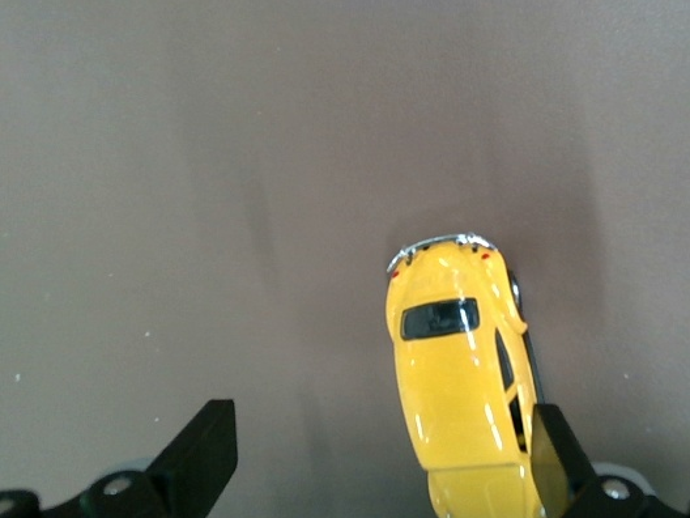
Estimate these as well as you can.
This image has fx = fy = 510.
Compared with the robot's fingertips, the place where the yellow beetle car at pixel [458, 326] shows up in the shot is higher.
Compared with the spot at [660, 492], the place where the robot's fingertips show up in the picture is higher.
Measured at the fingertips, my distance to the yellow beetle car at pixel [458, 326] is 3.7 centimetres.
